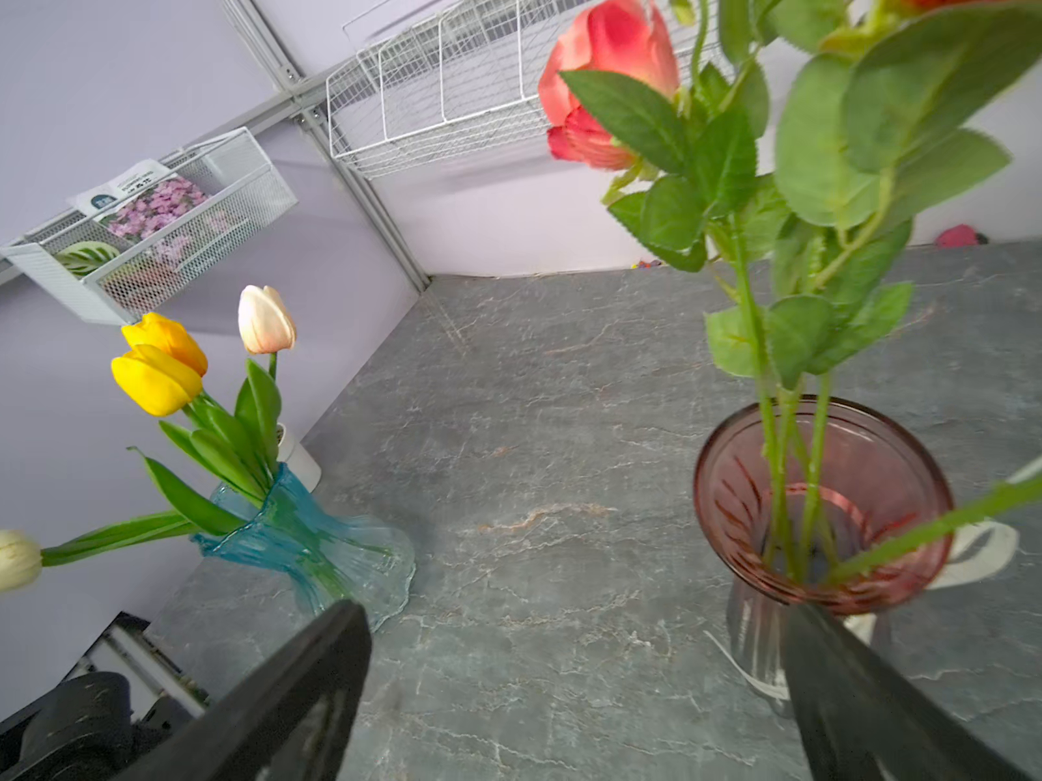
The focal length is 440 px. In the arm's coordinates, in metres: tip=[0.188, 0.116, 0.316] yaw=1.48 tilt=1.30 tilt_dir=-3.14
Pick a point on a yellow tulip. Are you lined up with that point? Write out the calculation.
Yellow tulip: at (161, 383)
Spot straight below the gripper: below the picture
Offset right in the picture ≈ -0.283 m
Offset up in the picture ≈ 0.169 m
Picture right, in the arm's axes = (cos(yaw), sin(yaw)) = (cos(1.48), sin(1.48)) = (0.091, 0.996)
Picture up, in the arm's axes = (-sin(yaw), cos(yaw)) = (-0.996, 0.091)
Move = offset right × picture right + offset up × picture up = -0.283 × (0.091, 0.996) + 0.169 × (-0.996, 0.091) = (-0.194, -0.266) m
Target = tip + move = (0.188, 0.116) + (-0.194, -0.266) = (-0.006, -0.150) m
Length of the move = √((-0.194)² + (-0.266)²) = 0.329 m
Lined up (within 0.02 m)? 0.329 ≥ 0.02, so no
